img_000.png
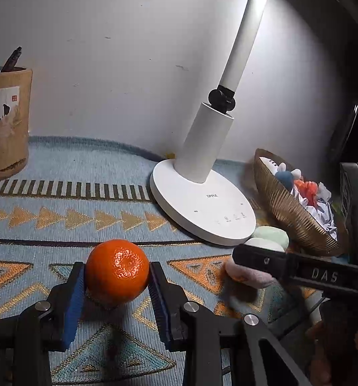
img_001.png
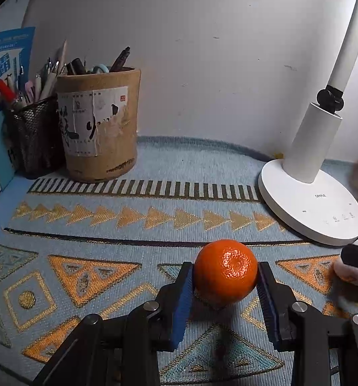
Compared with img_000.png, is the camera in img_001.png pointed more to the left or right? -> left
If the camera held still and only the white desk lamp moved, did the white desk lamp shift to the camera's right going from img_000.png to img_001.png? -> yes
